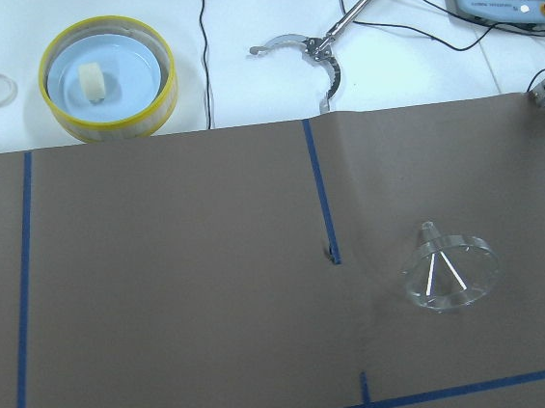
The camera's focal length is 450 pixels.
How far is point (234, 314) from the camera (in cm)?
56.4
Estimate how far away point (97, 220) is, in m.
0.598
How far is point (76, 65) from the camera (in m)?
0.726
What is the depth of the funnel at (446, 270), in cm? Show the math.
Actual size ≈ 11.5 cm
Edge pixels: (412, 259), (492, 285)
Size in pixels = √((492 - 412)² + (285 - 259)²) = 84 px
Depth = focal length × actual size / size in pixels = 450 × 11.5 / 84 = 61.6 cm
